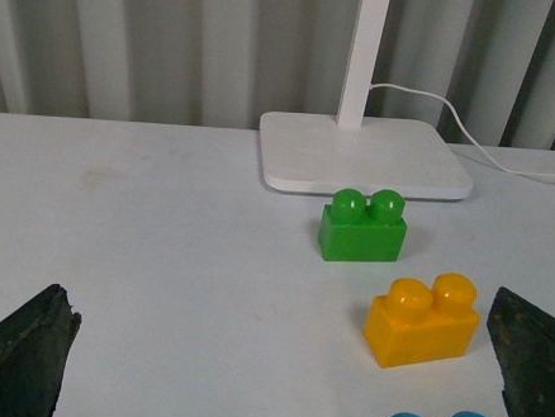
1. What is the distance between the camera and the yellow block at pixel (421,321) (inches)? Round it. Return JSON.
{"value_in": 13}
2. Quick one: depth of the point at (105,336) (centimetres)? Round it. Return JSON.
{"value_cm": 34}
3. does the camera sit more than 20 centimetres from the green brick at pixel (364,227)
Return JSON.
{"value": true}
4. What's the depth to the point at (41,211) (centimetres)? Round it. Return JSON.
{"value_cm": 45}
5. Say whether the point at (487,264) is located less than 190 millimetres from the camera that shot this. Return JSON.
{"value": false}
